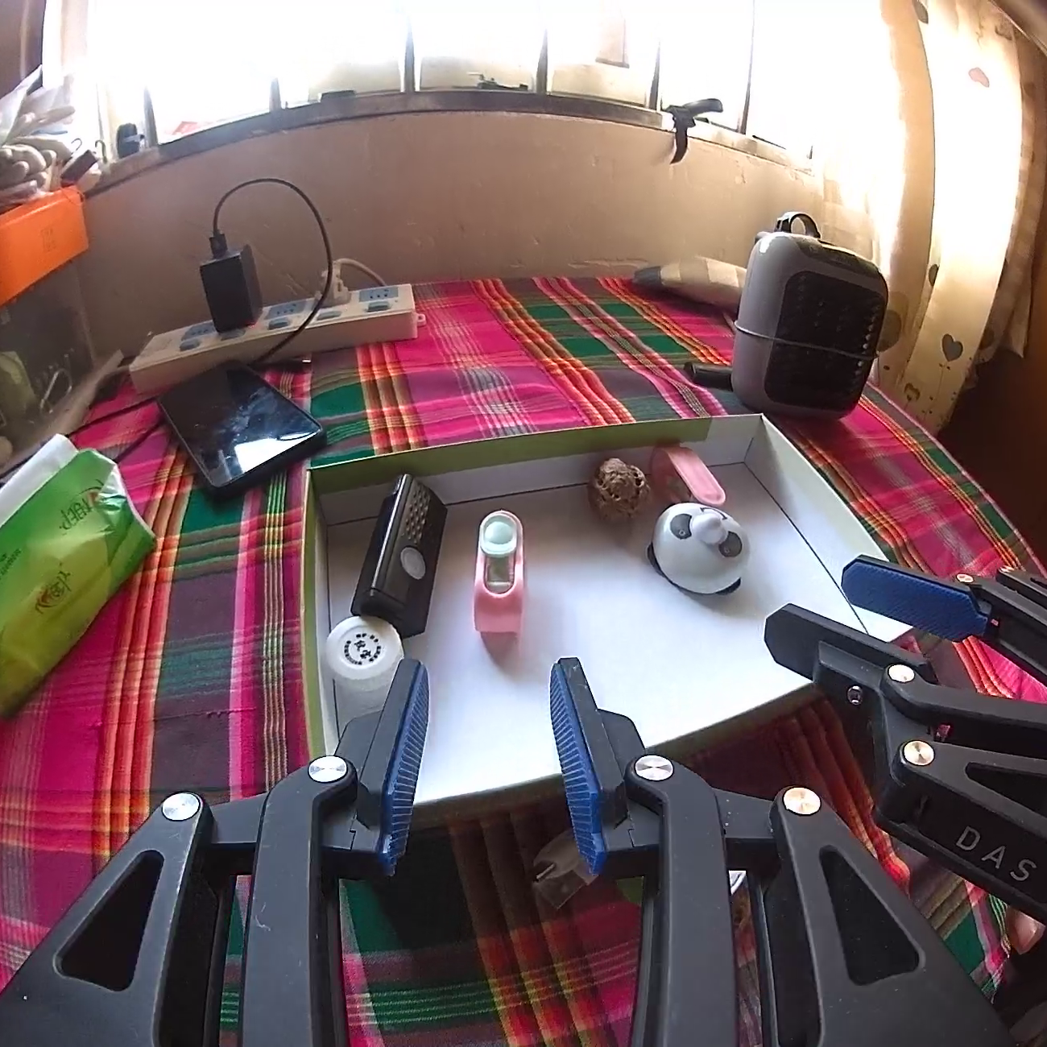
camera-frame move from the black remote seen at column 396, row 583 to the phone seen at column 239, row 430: 12 cm left, 8 cm up and 9 cm forward
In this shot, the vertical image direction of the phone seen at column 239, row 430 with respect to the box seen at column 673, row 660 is up.
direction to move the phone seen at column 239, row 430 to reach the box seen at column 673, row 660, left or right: right
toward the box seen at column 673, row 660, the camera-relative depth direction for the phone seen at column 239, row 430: closer
